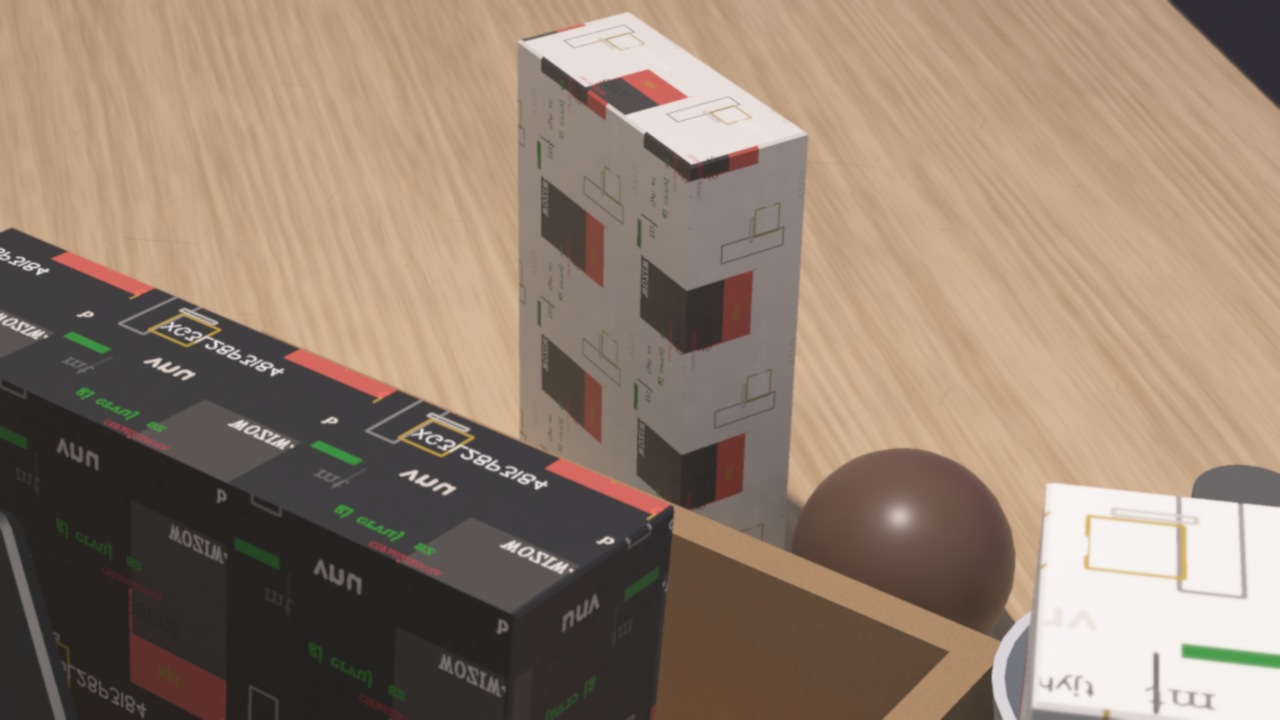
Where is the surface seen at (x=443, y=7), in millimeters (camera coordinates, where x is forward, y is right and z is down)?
(1200, -88, -158)

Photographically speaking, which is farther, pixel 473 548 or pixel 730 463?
pixel 730 463

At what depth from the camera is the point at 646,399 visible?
791 mm

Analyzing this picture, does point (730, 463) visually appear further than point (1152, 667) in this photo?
Yes

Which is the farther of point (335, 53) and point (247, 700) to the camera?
point (335, 53)

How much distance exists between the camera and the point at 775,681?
73.8 centimetres

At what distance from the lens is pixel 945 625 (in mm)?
704

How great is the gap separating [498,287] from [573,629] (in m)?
0.450

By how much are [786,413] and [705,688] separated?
91 millimetres

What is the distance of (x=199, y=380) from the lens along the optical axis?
1.994 ft

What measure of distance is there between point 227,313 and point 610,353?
0.222 metres

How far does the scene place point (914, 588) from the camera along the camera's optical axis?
0.765 m

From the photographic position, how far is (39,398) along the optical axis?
1.955 ft

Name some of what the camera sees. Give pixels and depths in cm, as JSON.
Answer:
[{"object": "box", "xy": [658, 271], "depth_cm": 76.4}]

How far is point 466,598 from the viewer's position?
0.538 metres

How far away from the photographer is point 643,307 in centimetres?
77.7

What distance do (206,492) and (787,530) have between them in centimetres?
32.6

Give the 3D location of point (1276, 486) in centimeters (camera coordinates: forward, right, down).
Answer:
(71.4, 16.9, 3.4)
